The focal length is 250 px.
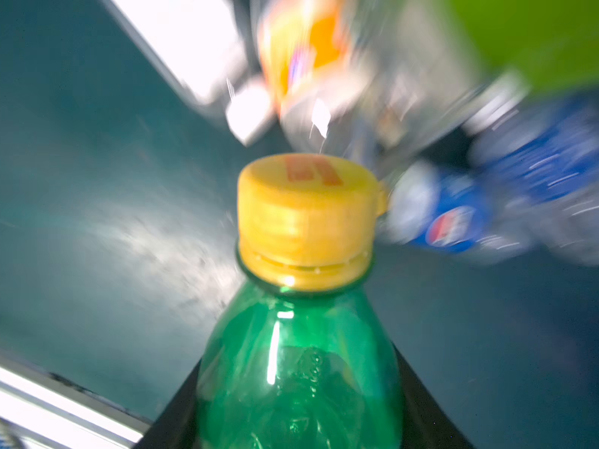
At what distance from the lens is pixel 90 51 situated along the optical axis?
0.191 m

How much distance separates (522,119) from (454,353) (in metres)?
0.204

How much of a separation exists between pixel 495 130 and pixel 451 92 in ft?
0.162

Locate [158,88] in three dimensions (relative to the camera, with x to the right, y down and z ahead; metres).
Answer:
(-0.117, -0.107, 0.199)

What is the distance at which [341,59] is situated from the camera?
14.3 cm

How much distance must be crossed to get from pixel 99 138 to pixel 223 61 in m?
0.128

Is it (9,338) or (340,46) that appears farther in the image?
(9,338)

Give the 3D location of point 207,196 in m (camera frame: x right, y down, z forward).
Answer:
(-0.081, -0.024, 0.217)

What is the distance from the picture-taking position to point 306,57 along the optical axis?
0.460 ft

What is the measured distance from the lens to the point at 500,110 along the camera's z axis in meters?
0.179

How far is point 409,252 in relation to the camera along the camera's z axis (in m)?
0.241

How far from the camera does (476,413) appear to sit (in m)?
0.273

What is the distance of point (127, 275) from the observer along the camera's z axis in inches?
8.72

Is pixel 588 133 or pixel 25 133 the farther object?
pixel 25 133

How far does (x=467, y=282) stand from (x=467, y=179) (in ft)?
0.376

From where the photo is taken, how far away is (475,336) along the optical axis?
26.0 centimetres

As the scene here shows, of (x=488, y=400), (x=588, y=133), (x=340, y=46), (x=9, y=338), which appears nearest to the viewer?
(x=340, y=46)

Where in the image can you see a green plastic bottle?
(298, 350)
